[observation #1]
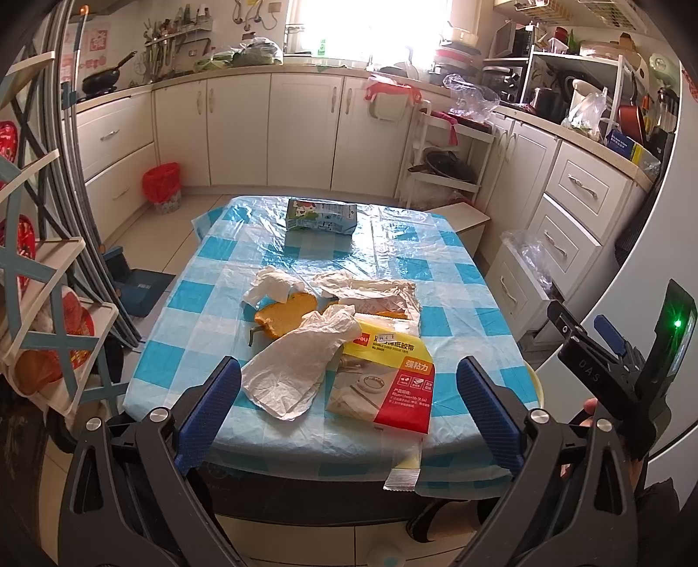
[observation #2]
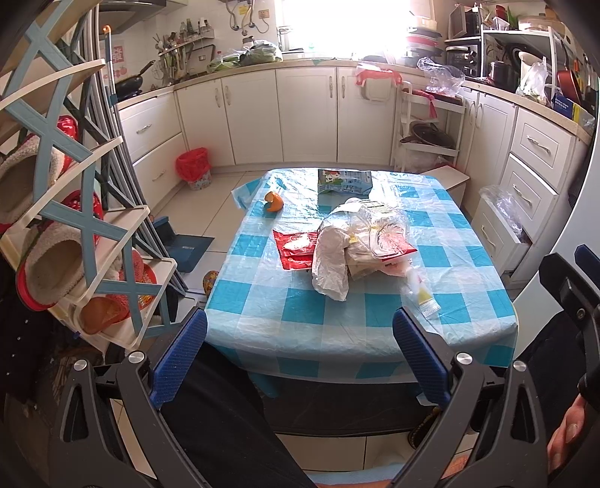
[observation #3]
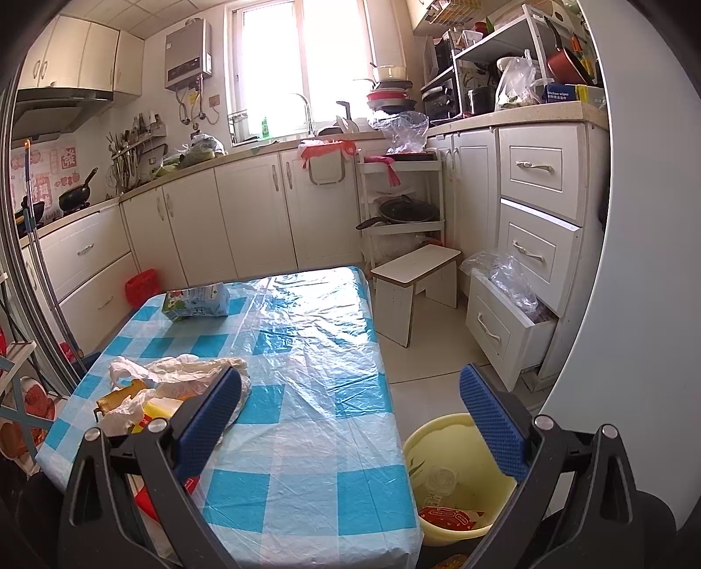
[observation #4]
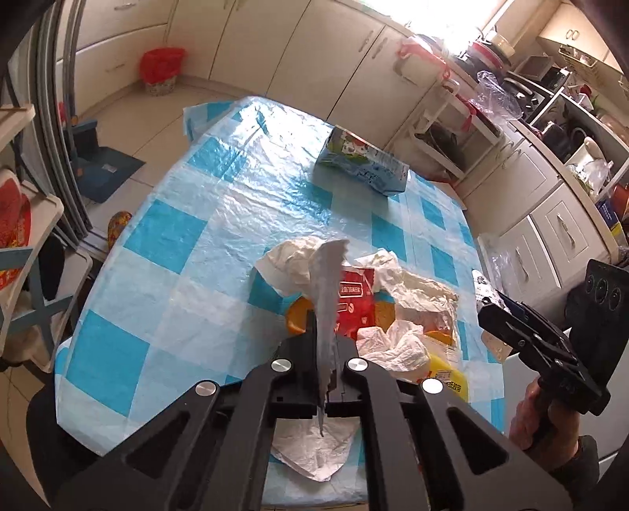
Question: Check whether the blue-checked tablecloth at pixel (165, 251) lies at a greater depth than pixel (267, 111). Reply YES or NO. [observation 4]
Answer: NO

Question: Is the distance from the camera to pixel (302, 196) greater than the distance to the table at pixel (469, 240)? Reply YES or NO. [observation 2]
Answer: YES

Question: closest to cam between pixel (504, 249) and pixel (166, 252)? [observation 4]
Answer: pixel (166, 252)

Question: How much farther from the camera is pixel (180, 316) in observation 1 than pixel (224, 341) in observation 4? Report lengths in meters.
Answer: 0.147 meters

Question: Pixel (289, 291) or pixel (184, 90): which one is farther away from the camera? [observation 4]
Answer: pixel (184, 90)

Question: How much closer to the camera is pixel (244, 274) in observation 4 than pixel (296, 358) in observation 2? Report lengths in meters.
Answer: 0.081 meters

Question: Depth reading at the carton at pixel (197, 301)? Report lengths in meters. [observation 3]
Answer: roughly 0.400 meters

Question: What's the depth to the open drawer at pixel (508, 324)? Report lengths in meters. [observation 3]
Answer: roughly 0.593 meters

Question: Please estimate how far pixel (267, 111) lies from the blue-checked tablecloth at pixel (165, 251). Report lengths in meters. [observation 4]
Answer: roughly 0.282 meters

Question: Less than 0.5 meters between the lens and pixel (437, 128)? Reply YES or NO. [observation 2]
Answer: NO

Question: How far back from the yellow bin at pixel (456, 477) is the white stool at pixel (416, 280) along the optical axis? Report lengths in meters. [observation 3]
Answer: roughly 0.483 meters

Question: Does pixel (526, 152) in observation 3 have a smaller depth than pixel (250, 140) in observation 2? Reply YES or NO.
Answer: YES

